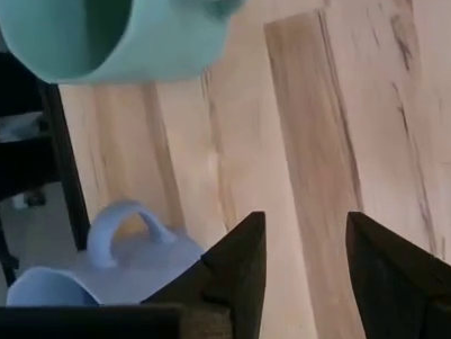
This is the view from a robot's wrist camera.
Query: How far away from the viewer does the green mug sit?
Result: 0.227m.
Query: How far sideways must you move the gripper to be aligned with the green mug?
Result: Left: 0.115m.
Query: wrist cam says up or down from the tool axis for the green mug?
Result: Up.
